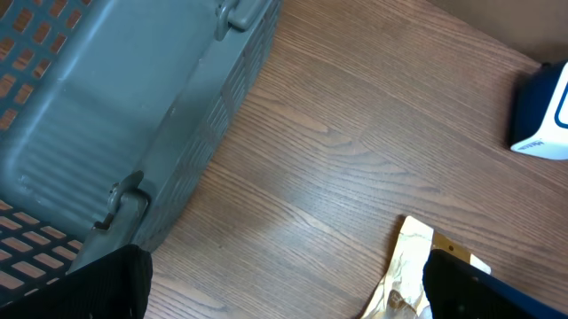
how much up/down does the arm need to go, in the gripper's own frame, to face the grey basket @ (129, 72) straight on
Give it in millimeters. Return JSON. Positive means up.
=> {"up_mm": 7}
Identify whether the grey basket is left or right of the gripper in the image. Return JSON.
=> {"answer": "left"}
